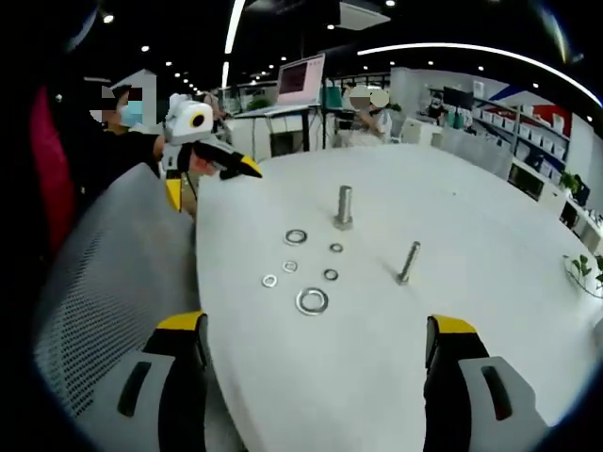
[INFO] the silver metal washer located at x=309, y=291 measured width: 3.6 cm.
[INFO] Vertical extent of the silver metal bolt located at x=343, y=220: 6.8 cm.
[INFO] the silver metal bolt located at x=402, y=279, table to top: 6.8 cm.
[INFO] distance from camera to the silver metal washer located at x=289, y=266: 25.9 cm.
